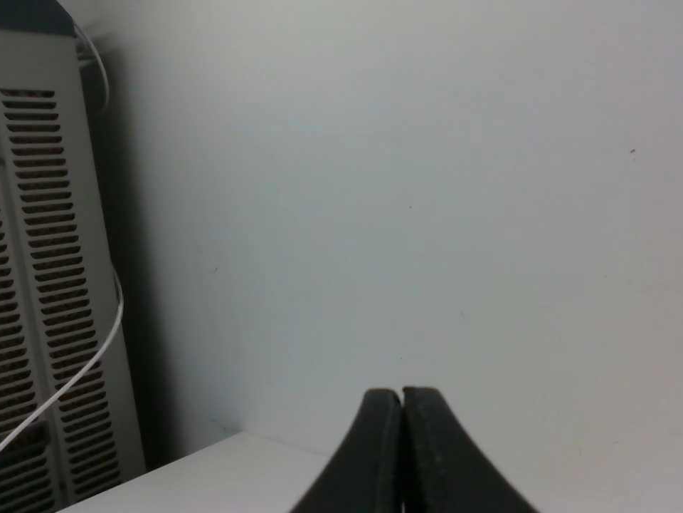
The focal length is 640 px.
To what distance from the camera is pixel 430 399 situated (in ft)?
0.365

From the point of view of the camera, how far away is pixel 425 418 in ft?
0.332

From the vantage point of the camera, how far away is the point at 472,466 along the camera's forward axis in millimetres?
86

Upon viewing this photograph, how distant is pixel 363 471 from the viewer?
8.5 cm
